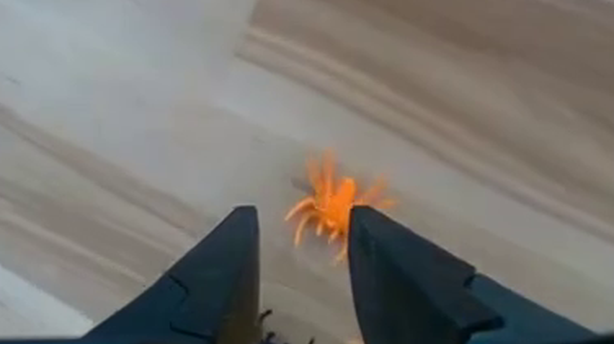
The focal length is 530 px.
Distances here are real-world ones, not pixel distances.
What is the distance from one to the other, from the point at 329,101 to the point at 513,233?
0.07m

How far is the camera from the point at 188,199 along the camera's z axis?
179 millimetres

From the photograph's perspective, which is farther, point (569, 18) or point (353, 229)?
point (569, 18)

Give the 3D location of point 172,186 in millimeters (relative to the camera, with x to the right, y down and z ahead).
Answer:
(-46, 5, 179)

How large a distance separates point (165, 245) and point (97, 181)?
0.03 metres

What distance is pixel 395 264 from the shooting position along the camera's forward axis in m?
0.08

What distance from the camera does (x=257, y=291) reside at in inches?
3.61

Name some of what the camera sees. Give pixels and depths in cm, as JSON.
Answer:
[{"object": "orange spider", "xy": [330, 201], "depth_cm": 17.3}]

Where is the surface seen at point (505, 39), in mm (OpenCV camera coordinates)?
(60, -40, 164)

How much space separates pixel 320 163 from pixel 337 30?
4.3 cm

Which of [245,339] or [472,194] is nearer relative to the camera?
[245,339]

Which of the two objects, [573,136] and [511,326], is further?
[573,136]

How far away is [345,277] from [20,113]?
130 mm

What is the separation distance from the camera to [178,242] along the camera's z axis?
0.591ft

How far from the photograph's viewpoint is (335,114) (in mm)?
172

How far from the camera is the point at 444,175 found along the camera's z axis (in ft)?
0.55

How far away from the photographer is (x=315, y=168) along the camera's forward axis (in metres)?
0.17

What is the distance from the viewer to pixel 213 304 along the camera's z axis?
66 millimetres
